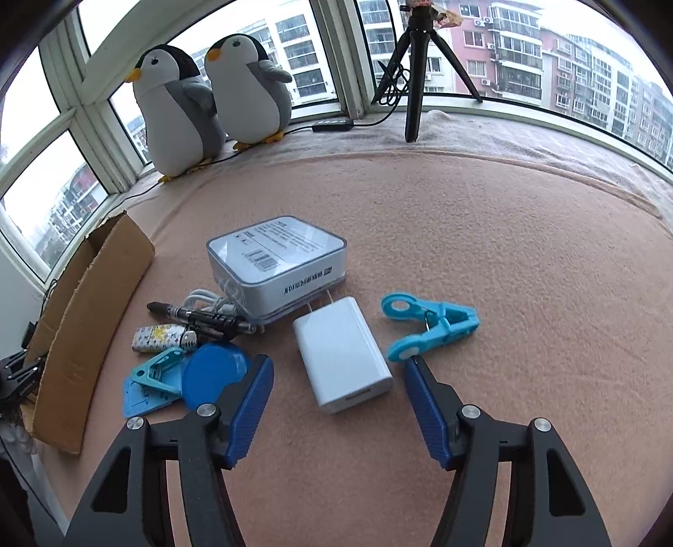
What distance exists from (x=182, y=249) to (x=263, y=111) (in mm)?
257

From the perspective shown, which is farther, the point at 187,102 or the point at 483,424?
the point at 187,102

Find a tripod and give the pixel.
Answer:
(414, 63)

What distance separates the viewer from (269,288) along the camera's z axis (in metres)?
0.121

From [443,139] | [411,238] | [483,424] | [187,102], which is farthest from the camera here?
[187,102]

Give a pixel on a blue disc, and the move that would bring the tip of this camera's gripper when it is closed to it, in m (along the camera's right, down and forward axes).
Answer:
(215, 375), offset (-0.071, 0.011, 0.002)

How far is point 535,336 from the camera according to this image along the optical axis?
0.115 metres

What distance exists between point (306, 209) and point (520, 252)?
0.179m

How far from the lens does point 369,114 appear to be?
0.355m

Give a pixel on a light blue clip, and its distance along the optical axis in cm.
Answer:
(429, 328), 12.9 cm

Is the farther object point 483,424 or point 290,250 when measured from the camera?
point 290,250

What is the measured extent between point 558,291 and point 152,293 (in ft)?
1.114

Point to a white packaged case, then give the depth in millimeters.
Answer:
(280,265), 129 millimeters

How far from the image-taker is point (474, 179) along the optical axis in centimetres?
20.4

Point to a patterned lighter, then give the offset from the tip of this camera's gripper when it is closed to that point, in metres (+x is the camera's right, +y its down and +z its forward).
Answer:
(160, 339), offset (-0.134, -0.001, 0.031)

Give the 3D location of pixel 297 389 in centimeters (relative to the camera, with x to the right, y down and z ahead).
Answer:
(-2.2, 5.2, 13.1)

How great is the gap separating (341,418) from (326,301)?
0.234 feet

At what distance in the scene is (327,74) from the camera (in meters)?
0.340

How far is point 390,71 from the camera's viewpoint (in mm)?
270

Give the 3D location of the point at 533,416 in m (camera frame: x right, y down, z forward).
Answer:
(0.098, 0.063, 0.092)

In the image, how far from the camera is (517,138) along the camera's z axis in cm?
24.9

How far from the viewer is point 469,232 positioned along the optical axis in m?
0.168

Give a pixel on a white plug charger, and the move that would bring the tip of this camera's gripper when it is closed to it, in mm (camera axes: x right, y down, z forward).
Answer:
[341, 358], offset (0, -7, -17)
